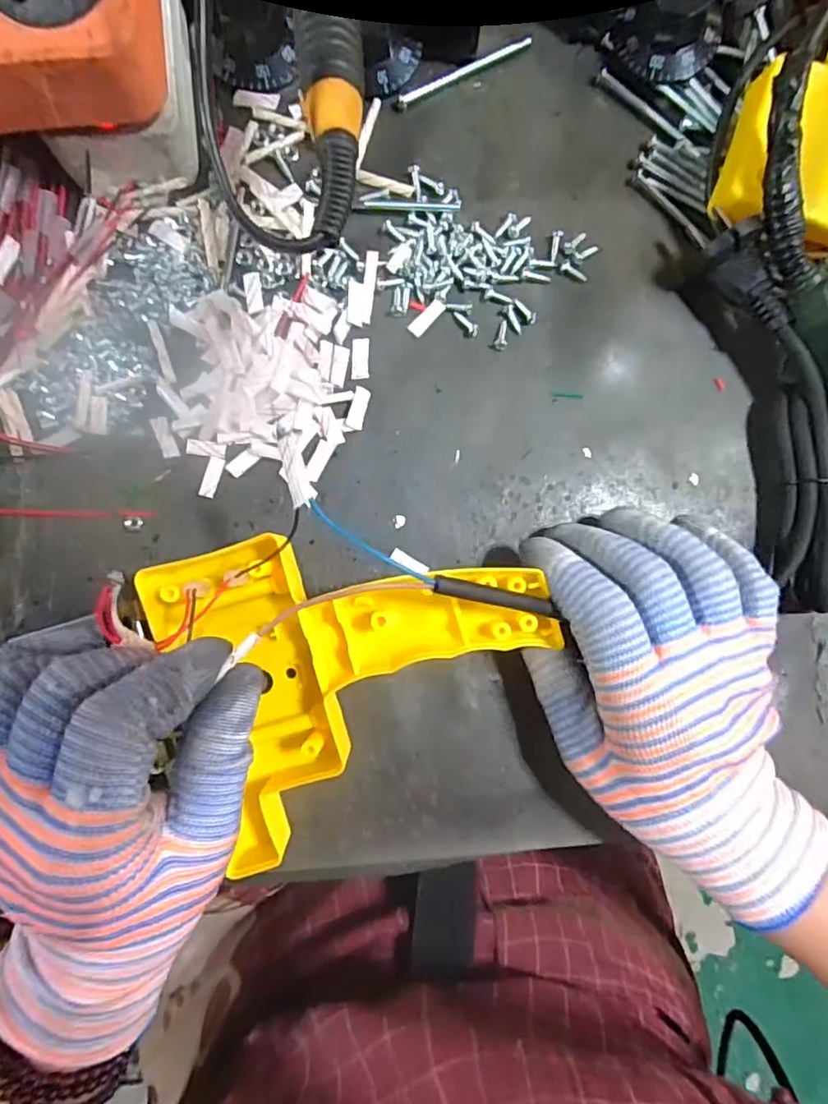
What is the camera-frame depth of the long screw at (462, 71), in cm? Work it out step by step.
Opposite edges: (394, 106), (532, 40)
Actual size parallel to the image plane ≈ 7.2 cm
Size in pixels = √((532 - 394)² + (106 - 40)²) = 153 px
Focal length ≈ 570 px
Distance from the camera = focal length · actual size / size in pixels = 570 · 7.2 / 153 = 26.8 cm
